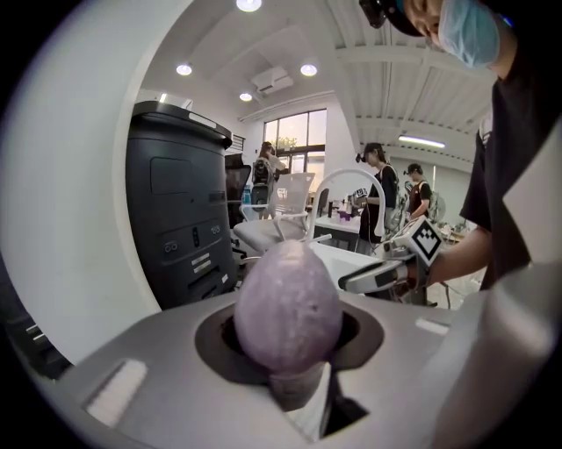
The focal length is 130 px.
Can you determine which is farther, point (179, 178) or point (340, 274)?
point (340, 274)

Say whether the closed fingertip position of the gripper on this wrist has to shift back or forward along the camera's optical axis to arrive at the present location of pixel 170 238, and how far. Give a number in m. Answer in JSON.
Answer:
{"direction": "forward", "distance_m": 0.285}

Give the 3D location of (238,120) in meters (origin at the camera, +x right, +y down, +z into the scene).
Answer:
(-2.163, -5.054, 5.359)

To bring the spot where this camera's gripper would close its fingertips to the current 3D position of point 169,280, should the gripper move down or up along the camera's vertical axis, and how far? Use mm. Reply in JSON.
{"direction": "down", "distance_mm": 165}

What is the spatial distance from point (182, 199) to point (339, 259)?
2.198ft

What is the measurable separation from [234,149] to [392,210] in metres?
6.708

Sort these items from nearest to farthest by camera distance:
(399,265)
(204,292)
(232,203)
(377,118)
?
(399,265), (204,292), (232,203), (377,118)

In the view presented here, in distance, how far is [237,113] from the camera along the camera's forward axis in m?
5.158

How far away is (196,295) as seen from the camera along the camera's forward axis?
1.638 feet

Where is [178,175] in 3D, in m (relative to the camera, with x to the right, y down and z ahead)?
(-0.376, -0.172, 0.392)

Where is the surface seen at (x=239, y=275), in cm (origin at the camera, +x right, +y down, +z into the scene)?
(-33.0, 40.6, 94.4)

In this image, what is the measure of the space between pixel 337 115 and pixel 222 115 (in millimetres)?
4784

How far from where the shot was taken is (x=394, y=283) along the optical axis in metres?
0.153

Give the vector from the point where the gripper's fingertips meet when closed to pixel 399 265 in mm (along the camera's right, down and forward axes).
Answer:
(171, 11, 47)

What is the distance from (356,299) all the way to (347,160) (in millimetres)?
5108

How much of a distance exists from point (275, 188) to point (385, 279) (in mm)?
1238

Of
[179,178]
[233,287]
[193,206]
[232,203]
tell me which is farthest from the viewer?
[232,203]

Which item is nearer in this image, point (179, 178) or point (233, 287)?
point (179, 178)

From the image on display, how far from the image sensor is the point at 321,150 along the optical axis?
4.643 meters

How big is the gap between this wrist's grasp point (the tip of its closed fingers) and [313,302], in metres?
0.045

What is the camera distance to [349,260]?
1.646 feet

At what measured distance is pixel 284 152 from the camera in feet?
17.843

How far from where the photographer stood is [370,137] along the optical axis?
9.933 ft

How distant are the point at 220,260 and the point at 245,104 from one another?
7665 mm

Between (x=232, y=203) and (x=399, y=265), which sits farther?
(x=232, y=203)

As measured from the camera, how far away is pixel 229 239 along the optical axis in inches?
28.75

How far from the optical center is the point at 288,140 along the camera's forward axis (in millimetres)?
5250
